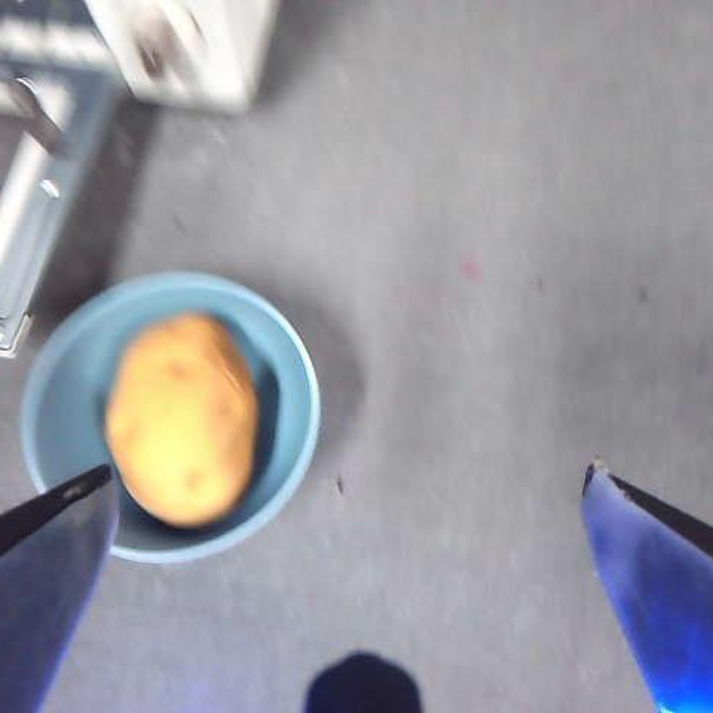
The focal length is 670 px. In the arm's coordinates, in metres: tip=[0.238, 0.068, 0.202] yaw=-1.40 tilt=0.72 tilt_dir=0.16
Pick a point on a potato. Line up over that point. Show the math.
Potato: pixel (183, 400)
Going straight down, the gripper lands at: (340, 550)
Gap right in the picture: about -0.067 m
Gap up in the picture: about 0.056 m
Picture right, in the arm's axes = (cos(yaw), sin(yaw)) = (cos(-1.40), sin(-1.40)) = (0.170, -0.985)
Picture up, in the arm's axes = (-sin(yaw), cos(yaw)) = (0.985, 0.170)
Move = gap right * picture right + gap up * picture up = -0.067 * (0.170, -0.985) + 0.056 * (0.985, 0.170) = (0.044, 0.076) m
Goal = tip + move = (0.238, 0.068) + (0.044, 0.076) = (0.282, 0.144) m
Length of the move = sqrt(0.044^2 + 0.076^2) = 0.088 m
Lined up before the move (within 0.02 m)? 0.088 >= 0.02, so no
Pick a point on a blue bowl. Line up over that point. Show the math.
Blue bowl: pixel (75, 370)
Going straight down, the gripper lands at: (340, 550)
Gap right in the picture: about -0.120 m
Gap up in the picture: about 0.074 m
Picture right, in the arm's axes = (cos(yaw), sin(yaw)) = (cos(-1.40), sin(-1.40)) = (0.170, -0.985)
Picture up, in the arm's axes = (-sin(yaw), cos(yaw)) = (0.985, 0.170)
Move = gap right * picture right + gap up * picture up = -0.120 * (0.170, -0.985) + 0.074 * (0.985, 0.170) = (0.052, 0.131) m
Goal = tip + move = (0.238, 0.068) + (0.052, 0.131) = (0.290, 0.199) m
Length of the move = sqrt(0.052^2 + 0.131^2) = 0.141 m
Lined up before the move (within 0.02 m)? 0.141 >= 0.02, so no
